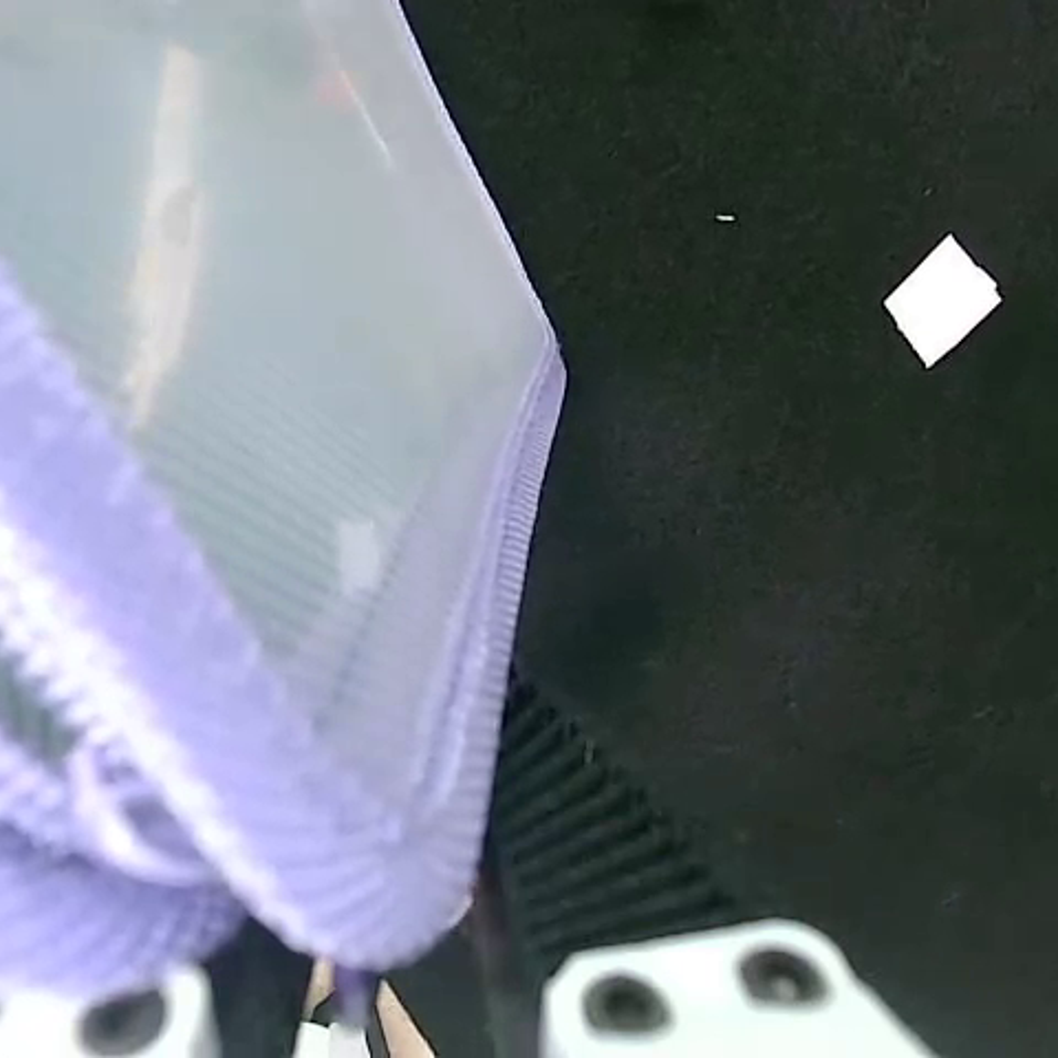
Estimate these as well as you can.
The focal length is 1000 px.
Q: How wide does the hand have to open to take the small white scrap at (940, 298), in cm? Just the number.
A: 2.5
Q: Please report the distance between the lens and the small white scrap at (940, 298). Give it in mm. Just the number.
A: 251
